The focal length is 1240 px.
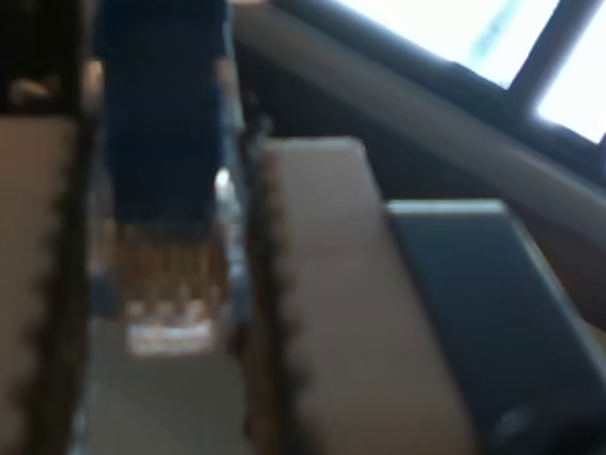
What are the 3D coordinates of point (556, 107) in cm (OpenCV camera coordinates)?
(63.4, -30.5, 320.7)

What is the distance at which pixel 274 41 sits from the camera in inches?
122.53

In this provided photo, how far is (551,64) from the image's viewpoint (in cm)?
317.5

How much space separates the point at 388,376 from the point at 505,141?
10.051ft

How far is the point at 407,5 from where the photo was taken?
321.6cm

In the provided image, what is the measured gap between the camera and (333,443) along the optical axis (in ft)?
0.264

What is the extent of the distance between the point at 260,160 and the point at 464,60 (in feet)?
10.358

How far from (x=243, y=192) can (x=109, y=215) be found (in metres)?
0.013

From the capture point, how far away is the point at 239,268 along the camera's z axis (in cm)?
10.7

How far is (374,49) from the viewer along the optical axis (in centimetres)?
322.3

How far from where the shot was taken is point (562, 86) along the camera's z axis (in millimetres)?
3195

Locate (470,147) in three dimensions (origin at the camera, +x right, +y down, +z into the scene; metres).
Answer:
(0.407, -0.196, 3.086)

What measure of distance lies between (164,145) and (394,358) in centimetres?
4.1

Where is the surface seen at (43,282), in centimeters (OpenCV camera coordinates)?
(-2.0, 0.4, 9.3)

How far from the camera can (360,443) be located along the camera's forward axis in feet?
0.267

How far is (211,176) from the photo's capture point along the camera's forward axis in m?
0.120
